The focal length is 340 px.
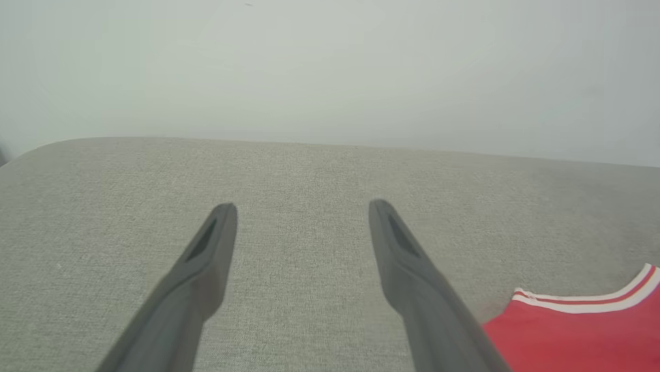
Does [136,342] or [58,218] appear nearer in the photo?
[136,342]

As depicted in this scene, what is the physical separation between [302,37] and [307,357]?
51.0 centimetres

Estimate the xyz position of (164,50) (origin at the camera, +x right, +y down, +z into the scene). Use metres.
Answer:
(-0.292, -0.239, 0.573)

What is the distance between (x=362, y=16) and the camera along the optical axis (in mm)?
554

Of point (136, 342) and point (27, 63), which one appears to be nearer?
point (136, 342)

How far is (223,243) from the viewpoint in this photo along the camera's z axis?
0.288 ft

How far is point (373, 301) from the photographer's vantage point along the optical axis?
0.249 metres

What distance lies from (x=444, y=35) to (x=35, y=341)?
648 millimetres

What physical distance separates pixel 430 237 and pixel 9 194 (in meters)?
0.439

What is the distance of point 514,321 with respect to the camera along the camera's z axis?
241mm

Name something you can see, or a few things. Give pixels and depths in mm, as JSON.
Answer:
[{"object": "shirt", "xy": [634, 349], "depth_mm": 227}]

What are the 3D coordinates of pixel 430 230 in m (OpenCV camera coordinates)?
(0.095, 0.042, 0.320)

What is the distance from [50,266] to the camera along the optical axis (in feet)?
0.828

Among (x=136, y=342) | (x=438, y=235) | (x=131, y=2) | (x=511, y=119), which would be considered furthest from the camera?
(x=511, y=119)

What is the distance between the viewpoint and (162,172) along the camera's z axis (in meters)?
0.379

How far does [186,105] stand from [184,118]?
0.092 feet

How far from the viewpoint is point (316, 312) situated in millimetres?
237

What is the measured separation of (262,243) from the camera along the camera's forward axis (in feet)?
0.948
